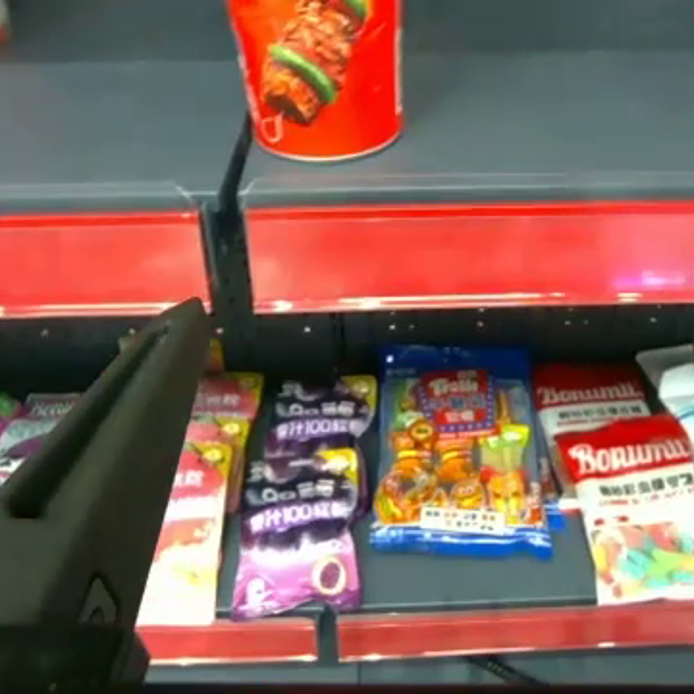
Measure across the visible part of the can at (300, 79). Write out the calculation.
Real size ≈ 6.2 cm
Edge pixels: (243, 81), (399, 78)
Apparent size = √((399 − 243)² + (81 − 78)²) = 156 px
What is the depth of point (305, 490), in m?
0.605
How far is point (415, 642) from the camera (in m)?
0.553
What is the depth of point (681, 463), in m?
0.589
